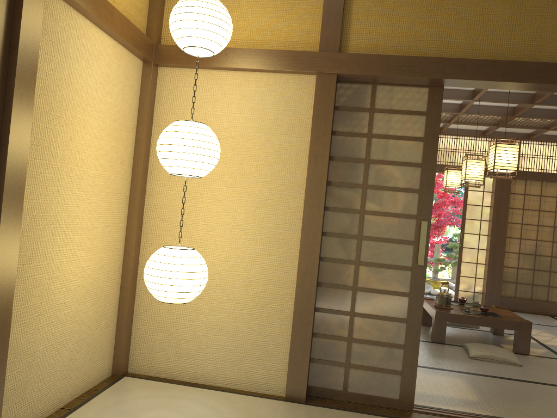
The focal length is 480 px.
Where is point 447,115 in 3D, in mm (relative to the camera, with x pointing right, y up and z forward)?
(2525, 1403, 7213)

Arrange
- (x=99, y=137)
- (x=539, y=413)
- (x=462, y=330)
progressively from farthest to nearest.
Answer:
(x=462, y=330)
(x=539, y=413)
(x=99, y=137)

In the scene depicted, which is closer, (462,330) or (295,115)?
(295,115)

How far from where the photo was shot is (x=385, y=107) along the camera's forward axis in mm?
3394

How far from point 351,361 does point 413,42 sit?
87.9 inches

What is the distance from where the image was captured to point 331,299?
3.42 m

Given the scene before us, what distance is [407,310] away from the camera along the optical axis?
3338 millimetres

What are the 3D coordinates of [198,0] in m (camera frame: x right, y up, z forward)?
(-0.43, 1.13, 2.61)

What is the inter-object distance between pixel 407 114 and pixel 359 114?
33 cm

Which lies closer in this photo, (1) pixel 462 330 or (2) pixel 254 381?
(2) pixel 254 381

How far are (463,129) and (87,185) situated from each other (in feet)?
22.9

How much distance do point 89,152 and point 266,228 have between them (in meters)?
1.25

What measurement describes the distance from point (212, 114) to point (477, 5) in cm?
193

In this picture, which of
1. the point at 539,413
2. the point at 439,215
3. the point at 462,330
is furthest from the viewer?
the point at 439,215

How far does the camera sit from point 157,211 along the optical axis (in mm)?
3490

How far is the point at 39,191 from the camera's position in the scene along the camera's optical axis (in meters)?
2.43

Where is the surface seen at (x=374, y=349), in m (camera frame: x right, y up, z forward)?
(0.67, -0.98, 3.36)

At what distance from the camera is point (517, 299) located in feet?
26.5

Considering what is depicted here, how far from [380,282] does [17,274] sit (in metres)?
2.24

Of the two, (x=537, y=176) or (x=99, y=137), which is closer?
(x=99, y=137)

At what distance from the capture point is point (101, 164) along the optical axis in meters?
3.00

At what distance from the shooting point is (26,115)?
2217 mm

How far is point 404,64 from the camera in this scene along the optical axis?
3.19 meters
